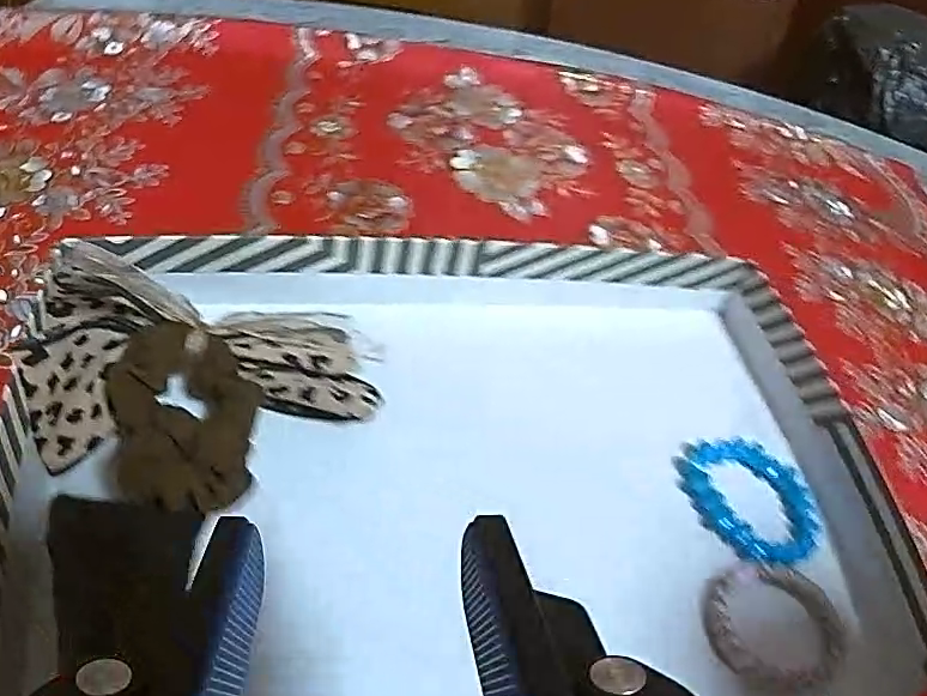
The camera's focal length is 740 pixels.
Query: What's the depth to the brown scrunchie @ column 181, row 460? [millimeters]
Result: Approximately 218 millimeters.
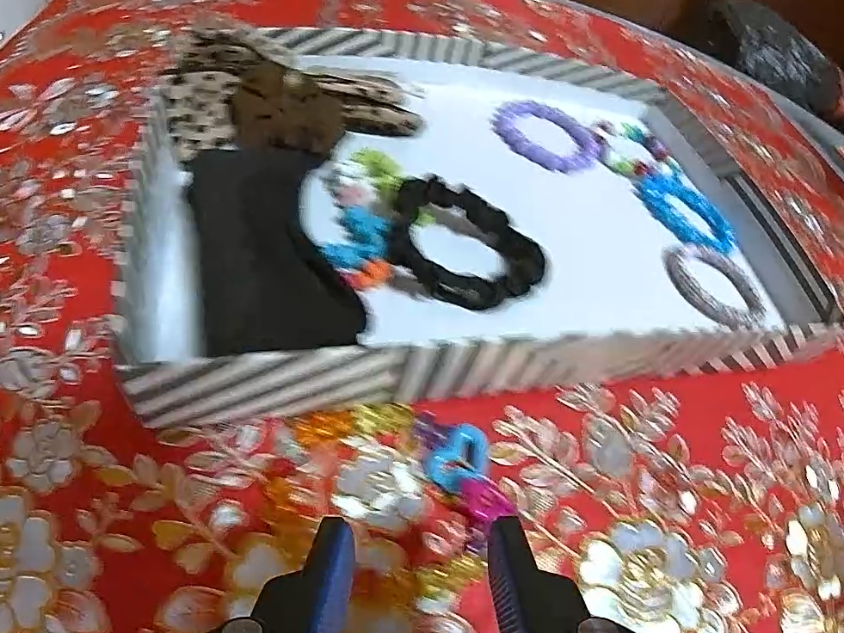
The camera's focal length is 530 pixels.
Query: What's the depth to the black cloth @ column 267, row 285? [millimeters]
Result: Approximately 148 millimeters.
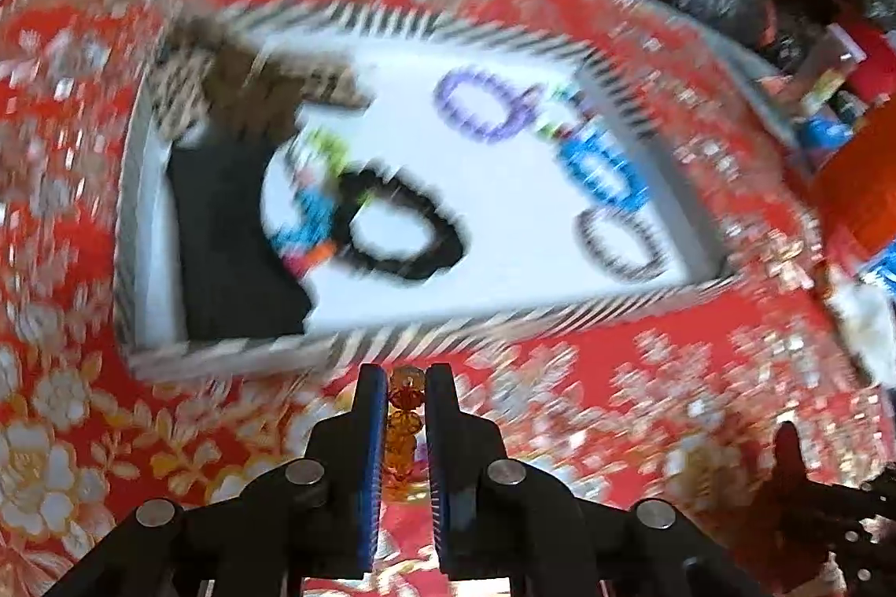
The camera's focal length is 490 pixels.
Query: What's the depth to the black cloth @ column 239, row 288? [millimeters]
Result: Approximately 172 millimeters.
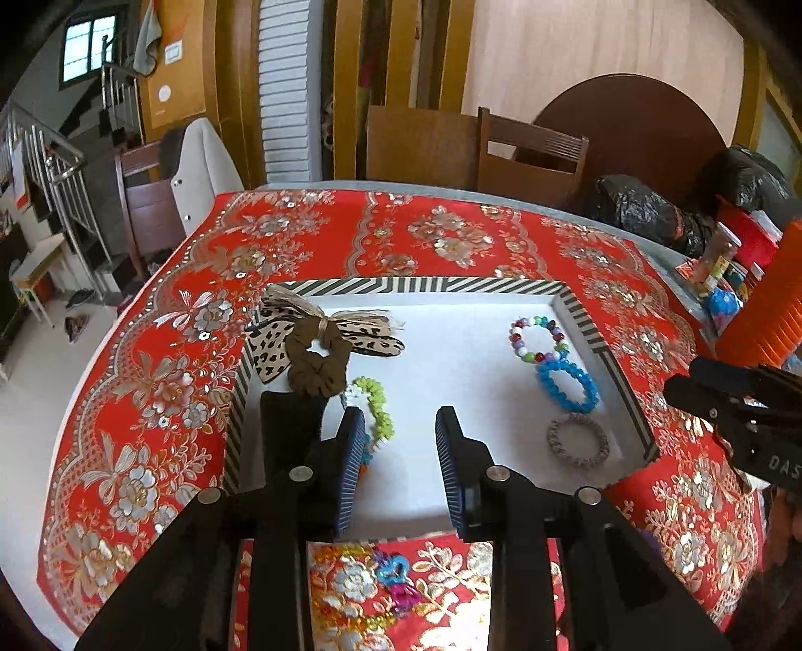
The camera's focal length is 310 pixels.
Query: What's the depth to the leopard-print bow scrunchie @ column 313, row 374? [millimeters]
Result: Approximately 214 millimeters.
